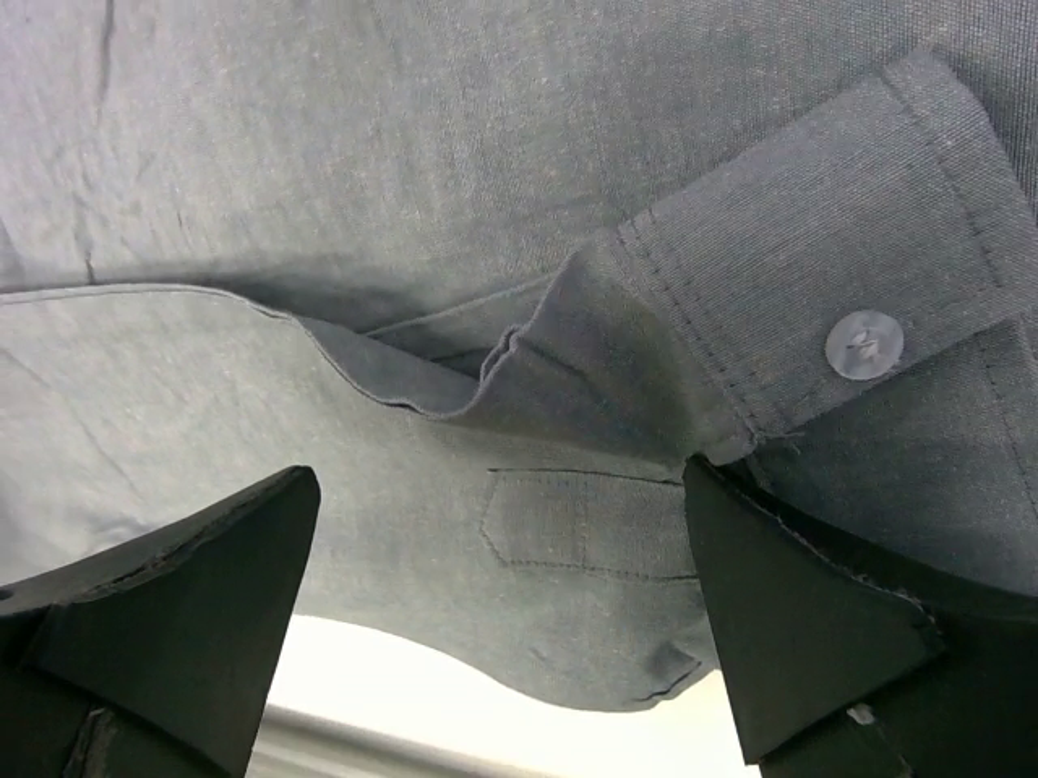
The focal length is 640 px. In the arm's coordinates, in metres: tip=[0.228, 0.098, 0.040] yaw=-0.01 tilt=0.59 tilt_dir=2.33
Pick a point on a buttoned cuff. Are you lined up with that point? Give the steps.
Buttoned cuff: at (860, 344)
Going straight down, the gripper lands at: (518, 455)
Offset right in the picture ≈ 0.068 m
Offset up in the picture ≈ 0.044 m
Picture right, in the arm's axes = (cos(yaw), sin(yaw)) = (cos(-0.01), sin(-0.01)) = (1.000, -0.010)
Picture up, in the arm's axes = (-sin(yaw), cos(yaw)) = (0.010, 1.000)
Move = offset right × picture right + offset up × picture up = 0.068 × (1.000, -0.010) + 0.044 × (0.010, 1.000) = (0.068, 0.043) m
Goal = tip + move = (0.228, 0.098) + (0.068, 0.043) = (0.296, 0.141) m
Length of the move = √(0.068² + 0.043²) = 0.080 m
Lined up (within 0.02 m)? 0.080 ≥ 0.02, so no
